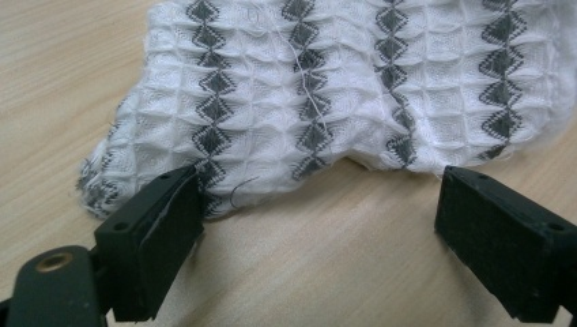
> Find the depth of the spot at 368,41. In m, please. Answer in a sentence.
From where the picture was taken, the spot at 368,41 is about 0.109 meters away.
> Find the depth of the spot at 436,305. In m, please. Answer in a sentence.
From where the picture was taken, the spot at 436,305 is about 0.092 meters away.
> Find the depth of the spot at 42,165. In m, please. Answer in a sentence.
From where the picture was taken, the spot at 42,165 is about 0.115 meters away.
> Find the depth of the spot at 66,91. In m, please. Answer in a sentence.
From where the picture was taken, the spot at 66,91 is about 0.133 meters away.
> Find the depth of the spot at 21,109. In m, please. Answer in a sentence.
From where the picture was taken, the spot at 21,109 is about 0.128 meters away.
